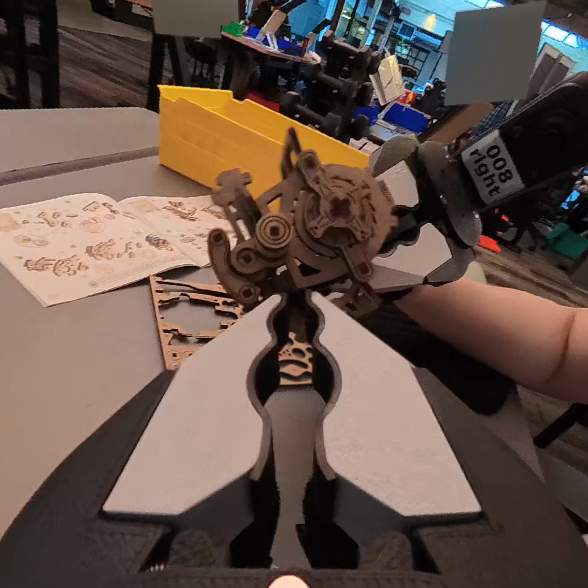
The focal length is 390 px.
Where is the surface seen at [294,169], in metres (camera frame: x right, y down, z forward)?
(0.000, -0.047, 0.157)

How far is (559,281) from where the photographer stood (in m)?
3.693

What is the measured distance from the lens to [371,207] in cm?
15.0

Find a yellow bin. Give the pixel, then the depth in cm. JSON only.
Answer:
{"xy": [233, 148], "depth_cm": 55.5}

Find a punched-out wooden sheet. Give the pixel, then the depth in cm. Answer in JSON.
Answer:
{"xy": [193, 318], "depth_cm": 33.6}

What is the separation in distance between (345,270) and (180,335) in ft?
0.666

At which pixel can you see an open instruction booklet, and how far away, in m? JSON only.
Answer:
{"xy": [88, 238], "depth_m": 0.371}

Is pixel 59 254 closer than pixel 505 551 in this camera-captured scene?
No

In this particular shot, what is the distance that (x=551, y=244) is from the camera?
15.108 feet

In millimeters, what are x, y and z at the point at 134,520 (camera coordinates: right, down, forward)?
(-26, 37, 61)

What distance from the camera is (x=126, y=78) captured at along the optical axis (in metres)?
4.233

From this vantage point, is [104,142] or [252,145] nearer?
[252,145]

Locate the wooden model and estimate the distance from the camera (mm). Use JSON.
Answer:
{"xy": [303, 236], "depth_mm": 145}

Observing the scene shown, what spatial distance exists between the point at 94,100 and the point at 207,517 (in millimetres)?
3900

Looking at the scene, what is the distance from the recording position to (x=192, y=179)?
0.602 metres

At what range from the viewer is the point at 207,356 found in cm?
10.0

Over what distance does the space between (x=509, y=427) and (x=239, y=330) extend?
1.146ft

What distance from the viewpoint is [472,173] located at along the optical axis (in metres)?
0.269

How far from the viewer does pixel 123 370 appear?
264 millimetres

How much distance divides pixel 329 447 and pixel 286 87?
572.2 centimetres

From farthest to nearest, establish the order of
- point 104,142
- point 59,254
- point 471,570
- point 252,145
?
point 104,142, point 252,145, point 59,254, point 471,570
